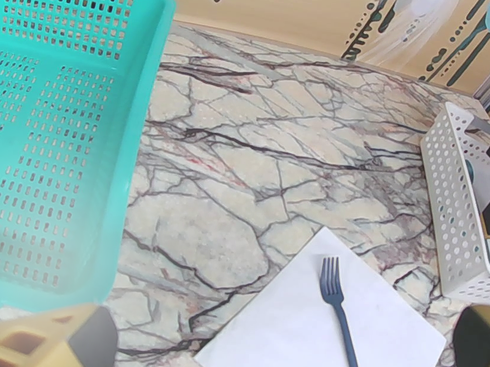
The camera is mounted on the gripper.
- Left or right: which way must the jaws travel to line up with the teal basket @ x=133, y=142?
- Easy: left.
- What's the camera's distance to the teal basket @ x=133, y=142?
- Its depth is about 255 mm.
